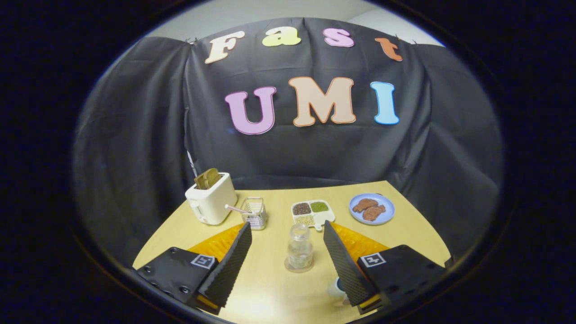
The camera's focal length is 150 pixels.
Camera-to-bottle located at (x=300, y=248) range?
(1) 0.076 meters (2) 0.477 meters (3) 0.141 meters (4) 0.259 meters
4

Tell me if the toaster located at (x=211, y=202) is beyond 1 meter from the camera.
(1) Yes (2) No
2

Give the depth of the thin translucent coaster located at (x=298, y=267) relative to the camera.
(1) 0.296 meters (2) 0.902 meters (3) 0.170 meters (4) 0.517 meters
1

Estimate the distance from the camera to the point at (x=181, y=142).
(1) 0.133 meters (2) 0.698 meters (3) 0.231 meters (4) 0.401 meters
2

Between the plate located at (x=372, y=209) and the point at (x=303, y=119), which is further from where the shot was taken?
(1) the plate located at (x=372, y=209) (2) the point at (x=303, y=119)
2

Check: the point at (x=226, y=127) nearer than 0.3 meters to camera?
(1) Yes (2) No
2

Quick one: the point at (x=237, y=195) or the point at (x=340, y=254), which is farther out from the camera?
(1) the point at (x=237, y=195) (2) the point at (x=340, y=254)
1

